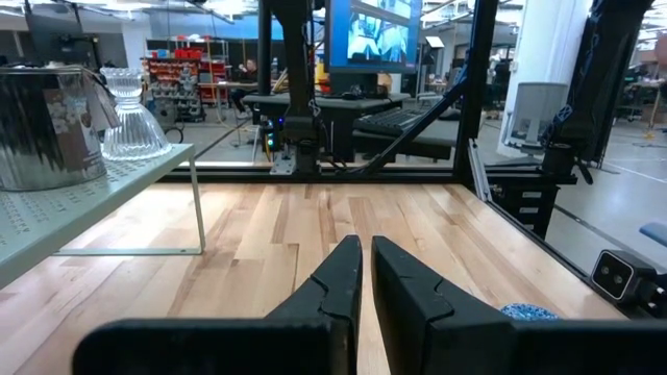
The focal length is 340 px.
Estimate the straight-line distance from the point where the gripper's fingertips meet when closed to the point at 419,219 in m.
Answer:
0.464

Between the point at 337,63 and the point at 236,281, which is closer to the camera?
the point at 236,281

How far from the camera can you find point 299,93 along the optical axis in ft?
2.168

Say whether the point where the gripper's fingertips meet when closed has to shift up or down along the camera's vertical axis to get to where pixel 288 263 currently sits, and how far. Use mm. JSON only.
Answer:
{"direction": "down", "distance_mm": 72}

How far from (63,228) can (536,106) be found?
2.794 meters

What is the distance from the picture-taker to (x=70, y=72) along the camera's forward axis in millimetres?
263

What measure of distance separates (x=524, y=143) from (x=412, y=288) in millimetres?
2779

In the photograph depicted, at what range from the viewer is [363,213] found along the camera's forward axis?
572mm

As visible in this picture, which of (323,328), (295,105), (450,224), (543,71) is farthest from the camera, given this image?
(543,71)

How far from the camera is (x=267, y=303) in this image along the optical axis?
1.150 ft

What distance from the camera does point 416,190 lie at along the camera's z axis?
67.8cm

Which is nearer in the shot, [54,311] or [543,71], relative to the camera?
[54,311]

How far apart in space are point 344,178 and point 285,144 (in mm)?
174

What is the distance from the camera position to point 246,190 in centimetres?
65.5

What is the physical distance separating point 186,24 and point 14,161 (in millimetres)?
3740

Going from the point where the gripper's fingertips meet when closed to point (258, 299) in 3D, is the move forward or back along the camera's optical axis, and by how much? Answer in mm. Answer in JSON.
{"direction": "forward", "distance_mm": 241}

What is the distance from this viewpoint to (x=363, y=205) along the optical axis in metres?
0.600

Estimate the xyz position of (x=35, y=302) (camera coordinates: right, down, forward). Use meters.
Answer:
(-0.305, 0.114, 0.339)

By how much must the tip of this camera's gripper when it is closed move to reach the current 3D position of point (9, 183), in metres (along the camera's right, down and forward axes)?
(-0.247, -0.024, 0.133)

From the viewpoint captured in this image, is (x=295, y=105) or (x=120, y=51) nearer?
(x=295, y=105)

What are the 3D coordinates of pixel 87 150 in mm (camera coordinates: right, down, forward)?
(-207, -33, 277)

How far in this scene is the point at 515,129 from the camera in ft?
8.253

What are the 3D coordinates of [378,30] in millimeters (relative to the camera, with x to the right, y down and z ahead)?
(133, -503, 1054)

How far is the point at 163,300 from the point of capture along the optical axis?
0.343 meters

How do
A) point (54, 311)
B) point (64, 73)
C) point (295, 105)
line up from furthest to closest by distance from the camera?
point (295, 105) → point (54, 311) → point (64, 73)

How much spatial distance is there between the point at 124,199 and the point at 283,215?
0.314 m

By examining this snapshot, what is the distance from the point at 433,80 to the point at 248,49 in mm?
1869
